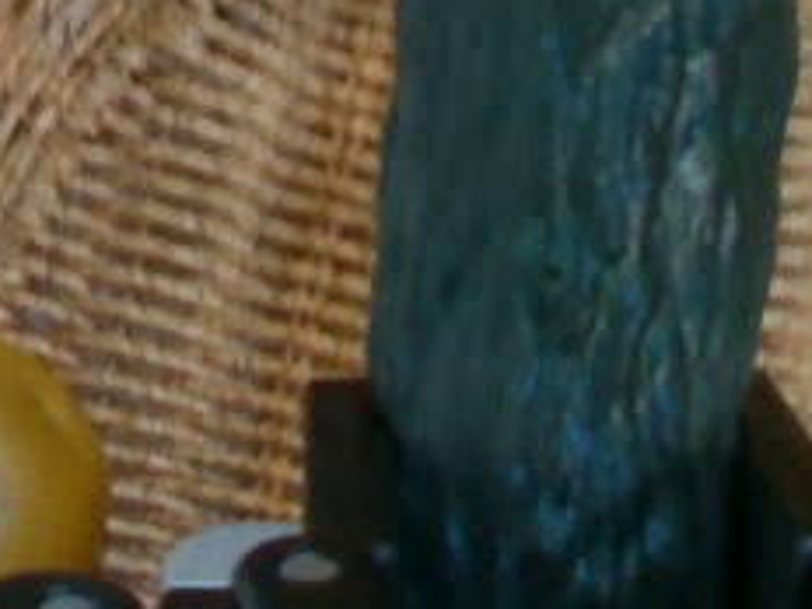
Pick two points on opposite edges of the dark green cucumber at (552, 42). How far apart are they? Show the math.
Real span ≈ 2.9 cm
Edges: (402, 30), (796, 64)
Span in the image = √((796 - 402)² + (64 - 30)²) = 395 px
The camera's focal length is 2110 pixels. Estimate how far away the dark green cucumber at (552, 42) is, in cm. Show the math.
Depth = focal length · real span / span in the image = 2110 · 2.9 / 395 = 15.5 cm
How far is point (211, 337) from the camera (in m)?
0.333
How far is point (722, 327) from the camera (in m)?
0.158
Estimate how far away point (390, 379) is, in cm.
16.7
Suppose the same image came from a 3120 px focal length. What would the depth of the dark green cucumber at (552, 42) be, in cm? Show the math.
Depth = focal length · real span / span in the image = 3120 · 2.9 / 395 = 22.9 cm
